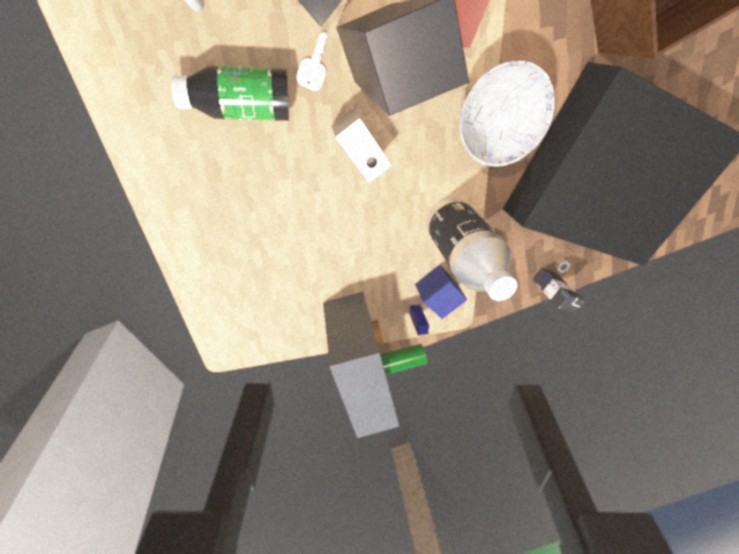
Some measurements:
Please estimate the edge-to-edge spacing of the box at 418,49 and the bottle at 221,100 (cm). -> 6.2 centimetres
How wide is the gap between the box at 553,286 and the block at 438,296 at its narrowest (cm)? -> 13.4 centimetres
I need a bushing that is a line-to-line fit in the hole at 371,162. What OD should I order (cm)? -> 1.3 centimetres
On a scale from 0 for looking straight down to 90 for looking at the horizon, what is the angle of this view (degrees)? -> 35°
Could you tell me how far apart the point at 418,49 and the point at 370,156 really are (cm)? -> 17.3 centimetres
